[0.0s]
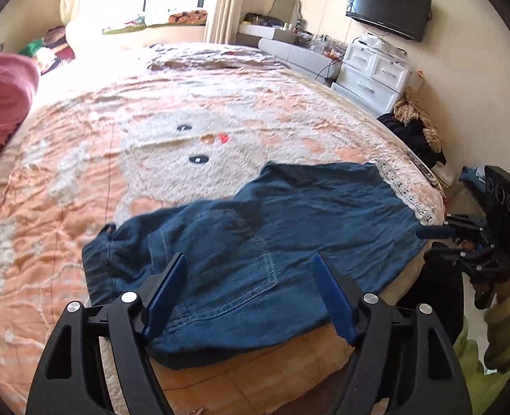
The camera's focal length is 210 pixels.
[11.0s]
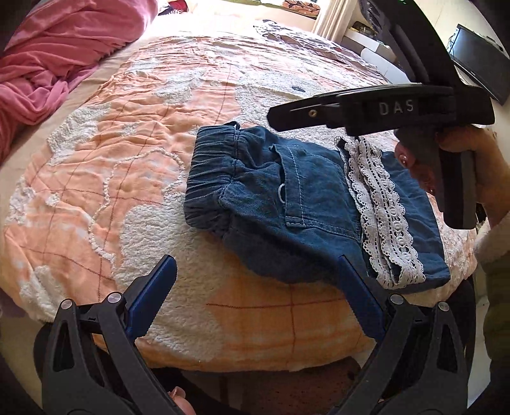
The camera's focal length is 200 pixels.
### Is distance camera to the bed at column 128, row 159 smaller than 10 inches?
Yes

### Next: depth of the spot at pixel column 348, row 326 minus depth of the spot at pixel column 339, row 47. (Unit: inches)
About -35.3 inches

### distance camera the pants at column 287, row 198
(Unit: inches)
About 5.3 inches

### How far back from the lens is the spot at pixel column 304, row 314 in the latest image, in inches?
About 5.6 inches

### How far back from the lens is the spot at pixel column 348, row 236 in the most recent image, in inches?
About 5.9 inches

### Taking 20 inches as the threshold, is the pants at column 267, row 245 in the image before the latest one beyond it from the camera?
No

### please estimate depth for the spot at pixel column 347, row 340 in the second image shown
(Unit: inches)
About 5.6 inches

